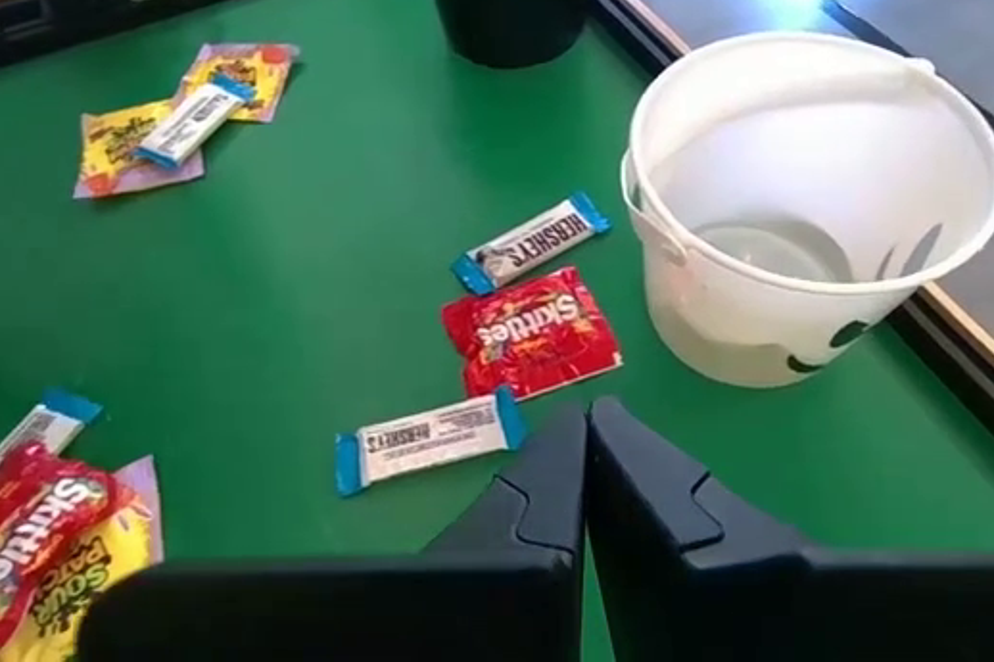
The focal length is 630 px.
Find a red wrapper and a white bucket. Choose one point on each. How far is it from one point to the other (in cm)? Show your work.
Red wrapper: pixel (528, 332), depth ≈ 33.6 cm
White bucket: pixel (814, 162), depth ≈ 32.9 cm
Gap across the image ≈ 17.7 cm
Depth gap = 33.6 - 32.9 = 0.7 cm
Total distance = sqrt(gap across the image^2 + depth gap^2) = sqrt(17.7^2 + 0.7^2) = 17.7 cm
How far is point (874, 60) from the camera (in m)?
0.28
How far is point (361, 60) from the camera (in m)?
0.48
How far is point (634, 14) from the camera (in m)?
0.47
